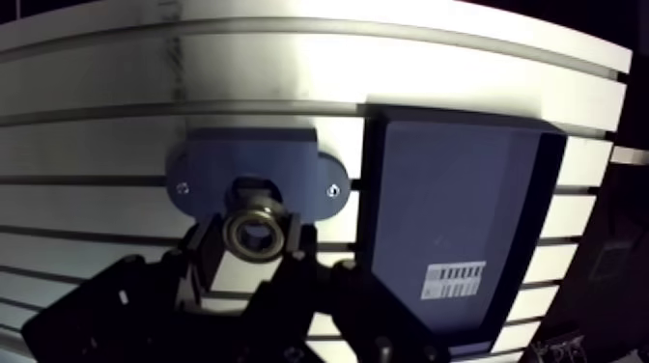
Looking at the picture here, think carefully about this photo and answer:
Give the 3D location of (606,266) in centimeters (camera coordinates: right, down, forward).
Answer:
(163.6, 43.3, 162.4)

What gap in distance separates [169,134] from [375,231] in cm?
14.2

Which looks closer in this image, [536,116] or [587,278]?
[536,116]

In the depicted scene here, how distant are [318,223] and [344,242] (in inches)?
1.18

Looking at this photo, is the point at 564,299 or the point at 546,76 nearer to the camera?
the point at 546,76

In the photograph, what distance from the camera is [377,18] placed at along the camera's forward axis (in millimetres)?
194

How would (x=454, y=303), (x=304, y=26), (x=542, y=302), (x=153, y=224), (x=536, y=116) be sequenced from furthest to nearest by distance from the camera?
1. (x=542, y=302)
2. (x=454, y=303)
3. (x=153, y=224)
4. (x=536, y=116)
5. (x=304, y=26)

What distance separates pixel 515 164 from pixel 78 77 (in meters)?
0.302

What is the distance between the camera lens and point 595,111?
222 mm

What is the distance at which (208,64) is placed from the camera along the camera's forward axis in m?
0.201

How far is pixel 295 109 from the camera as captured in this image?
22.2 cm

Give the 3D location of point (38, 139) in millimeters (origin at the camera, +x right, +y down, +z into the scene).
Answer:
(-208, -38, 212)

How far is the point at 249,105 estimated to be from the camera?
21.9cm

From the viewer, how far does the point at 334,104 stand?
22.3 centimetres

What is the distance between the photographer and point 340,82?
0.210 m

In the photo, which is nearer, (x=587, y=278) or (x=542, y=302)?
(x=542, y=302)

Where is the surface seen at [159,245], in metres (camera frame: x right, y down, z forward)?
(-0.121, 0.041, 0.259)

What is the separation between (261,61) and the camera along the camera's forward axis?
0.203 meters

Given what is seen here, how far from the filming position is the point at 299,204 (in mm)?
218

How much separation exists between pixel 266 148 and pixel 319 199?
0.052 metres

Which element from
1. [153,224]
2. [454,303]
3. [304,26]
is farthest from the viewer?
[454,303]

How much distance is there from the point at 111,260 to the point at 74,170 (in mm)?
80

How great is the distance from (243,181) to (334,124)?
0.064 metres
